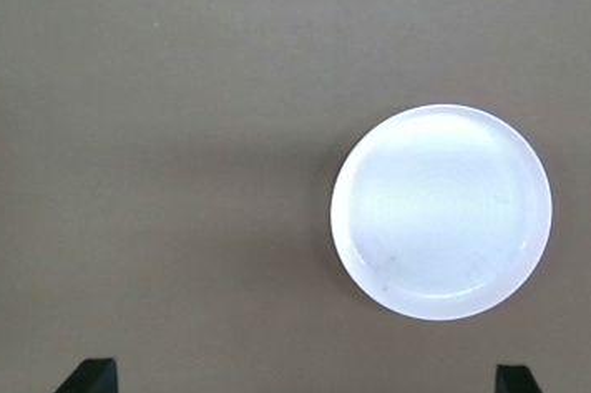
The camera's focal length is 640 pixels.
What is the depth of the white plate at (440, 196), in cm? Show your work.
Real span: about 18.4 cm
Opposite edges: (331, 212), (550, 212)
Span in the image = 550 - 331 = 219 px
Distance = focal length * real span / span in the image = 640 * 18.4 / 219 = 53.8 cm
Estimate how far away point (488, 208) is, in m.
0.550
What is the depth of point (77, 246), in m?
0.554
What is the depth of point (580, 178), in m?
0.552
